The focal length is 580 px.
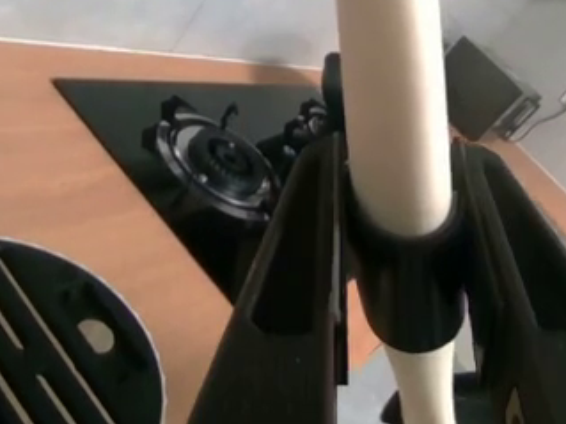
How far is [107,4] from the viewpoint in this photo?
0.840 meters

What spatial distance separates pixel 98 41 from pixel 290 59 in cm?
47.5

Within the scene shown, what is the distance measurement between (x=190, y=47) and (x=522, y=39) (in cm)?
106.8

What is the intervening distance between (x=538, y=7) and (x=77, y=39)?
1.317 meters

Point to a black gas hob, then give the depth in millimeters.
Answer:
(217,153), 814 millimeters

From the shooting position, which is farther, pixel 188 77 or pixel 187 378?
pixel 188 77

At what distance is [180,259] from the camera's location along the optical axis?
659 mm

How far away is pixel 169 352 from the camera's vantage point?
0.549 meters

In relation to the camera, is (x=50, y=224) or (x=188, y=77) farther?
(x=188, y=77)

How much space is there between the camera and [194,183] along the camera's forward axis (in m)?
0.772

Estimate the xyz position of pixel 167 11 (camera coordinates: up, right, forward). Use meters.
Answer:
(0.313, -0.177, 0.904)

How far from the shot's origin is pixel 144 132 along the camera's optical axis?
780 mm

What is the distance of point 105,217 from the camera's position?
0.633m

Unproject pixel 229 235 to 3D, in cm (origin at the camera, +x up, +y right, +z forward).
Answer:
(-2.8, -6.5, 74.5)

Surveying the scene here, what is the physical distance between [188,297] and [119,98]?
1.093 ft

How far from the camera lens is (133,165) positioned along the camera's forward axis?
2.379 ft

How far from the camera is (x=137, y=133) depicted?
77.5 cm

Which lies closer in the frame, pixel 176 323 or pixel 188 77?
pixel 176 323

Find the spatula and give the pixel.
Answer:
[394,20]
